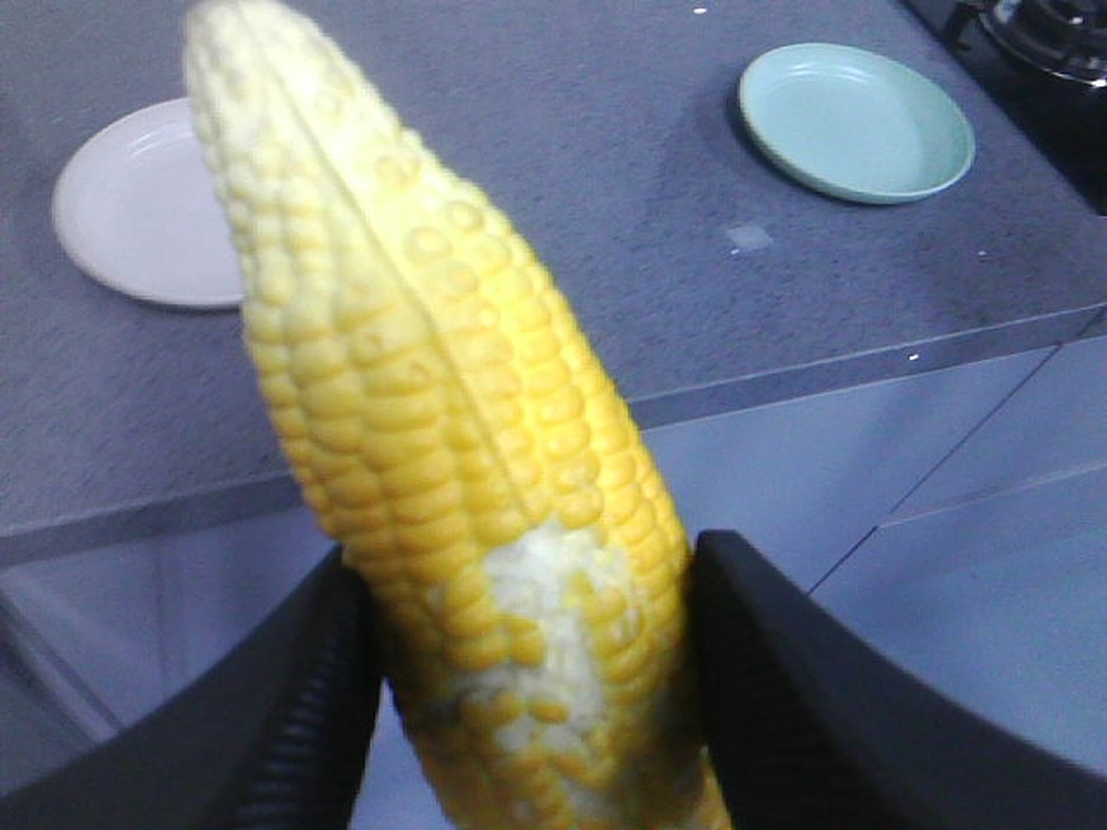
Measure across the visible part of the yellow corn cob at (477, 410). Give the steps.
Physical size ≈ 3.9 cm
Edge pixels: (301, 487), (596, 359)
Size in pixels = √((596 - 301)² + (487 - 359)²) = 322 px
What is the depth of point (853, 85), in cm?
77.4
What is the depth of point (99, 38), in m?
0.697
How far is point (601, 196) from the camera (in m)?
0.656
